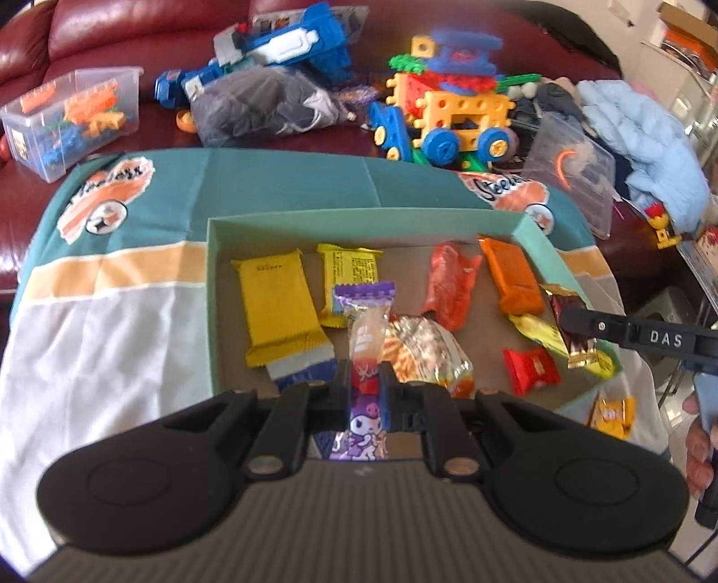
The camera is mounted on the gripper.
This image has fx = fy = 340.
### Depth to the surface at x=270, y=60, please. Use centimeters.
58.8 cm or so.

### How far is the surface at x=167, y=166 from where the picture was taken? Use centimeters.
Estimated at 38.7 cm.

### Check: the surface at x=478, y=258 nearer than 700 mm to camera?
yep

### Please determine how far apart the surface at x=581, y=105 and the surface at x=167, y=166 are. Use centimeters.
129.1 cm or so.

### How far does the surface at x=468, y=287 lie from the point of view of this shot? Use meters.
Its depth is about 0.344 m.

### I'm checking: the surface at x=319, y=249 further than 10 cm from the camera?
yep

